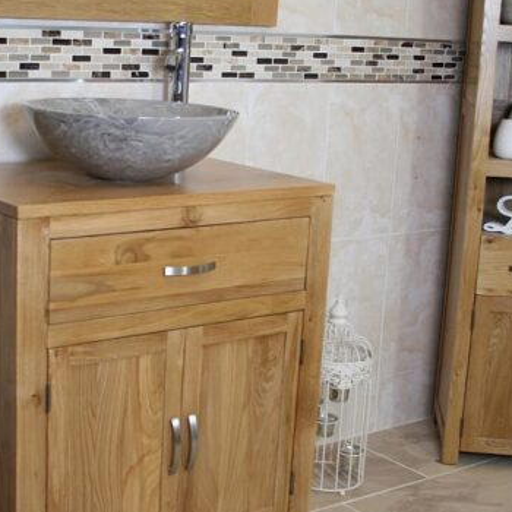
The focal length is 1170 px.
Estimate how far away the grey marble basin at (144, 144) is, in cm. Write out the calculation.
Edge pixels: (26, 107), (238, 117)
True size ≈ 38.6 cm
Size in pixels = √((238 − 26)² + (117 − 107)²) = 212 px
Depth = focal length × true size / size in pixels = 1170 × 38.6 / 212 = 213.0 cm
